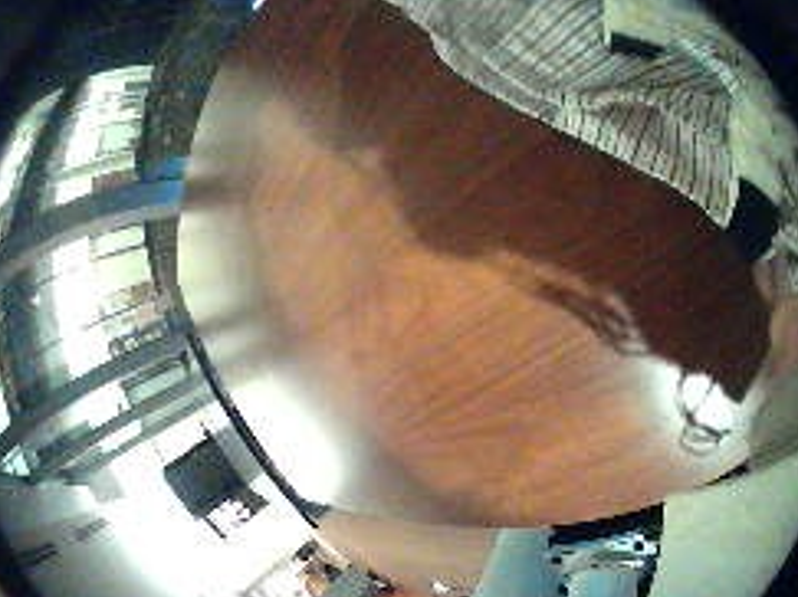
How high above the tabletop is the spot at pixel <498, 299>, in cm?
~0.0 cm
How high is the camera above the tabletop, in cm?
~11.4 cm
